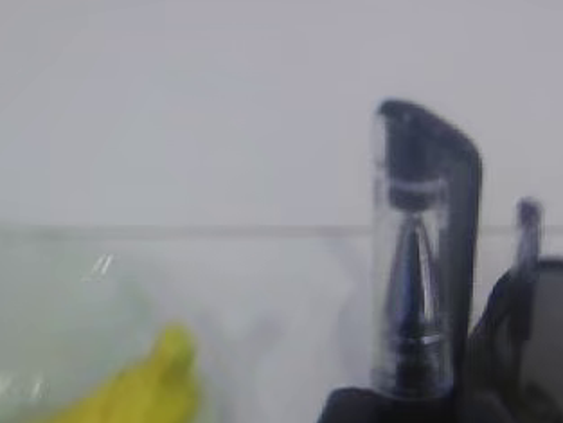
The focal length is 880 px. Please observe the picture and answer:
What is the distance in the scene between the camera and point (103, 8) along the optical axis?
0.57 metres

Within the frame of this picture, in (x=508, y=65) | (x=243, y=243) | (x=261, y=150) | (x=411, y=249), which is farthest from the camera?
(x=508, y=65)

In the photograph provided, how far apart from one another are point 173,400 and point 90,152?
19.7cm

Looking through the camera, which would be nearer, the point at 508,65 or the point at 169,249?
the point at 169,249

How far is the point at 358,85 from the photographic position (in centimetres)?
56.6

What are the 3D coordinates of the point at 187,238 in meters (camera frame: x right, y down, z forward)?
(-0.049, 0.014, 0.479)

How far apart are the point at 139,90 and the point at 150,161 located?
5.3 centimetres

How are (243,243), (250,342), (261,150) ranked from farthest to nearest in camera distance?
(261,150)
(243,243)
(250,342)

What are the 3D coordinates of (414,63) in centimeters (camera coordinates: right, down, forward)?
(8.9, -9.9, 58.7)

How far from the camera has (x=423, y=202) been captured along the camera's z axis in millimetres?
103

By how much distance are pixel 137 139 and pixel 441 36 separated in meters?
0.23

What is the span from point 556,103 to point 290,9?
7.51 inches

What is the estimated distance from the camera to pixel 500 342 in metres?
0.36

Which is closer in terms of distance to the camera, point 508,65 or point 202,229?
point 202,229

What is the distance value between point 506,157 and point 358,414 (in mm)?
465

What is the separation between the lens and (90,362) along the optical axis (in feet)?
1.31

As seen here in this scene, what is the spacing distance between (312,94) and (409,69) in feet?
0.24

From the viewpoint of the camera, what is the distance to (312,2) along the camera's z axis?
0.61 metres

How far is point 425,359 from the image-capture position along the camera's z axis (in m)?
0.11

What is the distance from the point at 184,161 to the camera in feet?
1.67

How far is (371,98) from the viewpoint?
0.56 metres

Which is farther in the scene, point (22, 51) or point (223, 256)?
point (22, 51)

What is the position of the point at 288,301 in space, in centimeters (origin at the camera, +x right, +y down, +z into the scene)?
(0.4, 4.7, 46.4)
